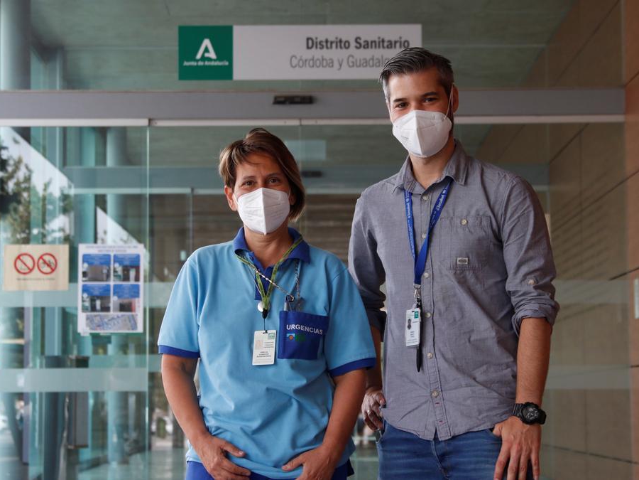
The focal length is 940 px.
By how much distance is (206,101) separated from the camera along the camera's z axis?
20.7 feet

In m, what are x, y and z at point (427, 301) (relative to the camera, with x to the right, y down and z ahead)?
(0.26, 0.15, 2.28)

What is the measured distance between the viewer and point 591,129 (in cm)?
627

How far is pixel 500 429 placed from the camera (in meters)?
2.12

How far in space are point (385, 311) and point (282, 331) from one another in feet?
1.36

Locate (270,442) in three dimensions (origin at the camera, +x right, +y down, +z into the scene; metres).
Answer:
(-0.11, 0.47, 2.16)

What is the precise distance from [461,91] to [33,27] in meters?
2.96

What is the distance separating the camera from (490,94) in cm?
625

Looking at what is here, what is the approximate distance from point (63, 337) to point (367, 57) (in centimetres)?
275

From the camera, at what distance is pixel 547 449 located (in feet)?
19.4

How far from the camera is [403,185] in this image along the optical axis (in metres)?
2.42

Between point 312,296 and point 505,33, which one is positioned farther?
point 505,33

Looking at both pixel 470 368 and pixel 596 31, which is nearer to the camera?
pixel 470 368

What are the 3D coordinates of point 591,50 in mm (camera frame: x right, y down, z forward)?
(1814, -1266, 6271)

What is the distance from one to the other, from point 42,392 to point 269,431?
14.3 ft

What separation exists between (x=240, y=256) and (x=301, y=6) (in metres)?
4.36

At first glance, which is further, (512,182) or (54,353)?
(54,353)

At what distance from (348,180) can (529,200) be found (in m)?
3.97

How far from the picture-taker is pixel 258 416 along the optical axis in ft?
7.07

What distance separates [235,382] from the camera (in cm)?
217

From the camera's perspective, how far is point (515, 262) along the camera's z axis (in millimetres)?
2212
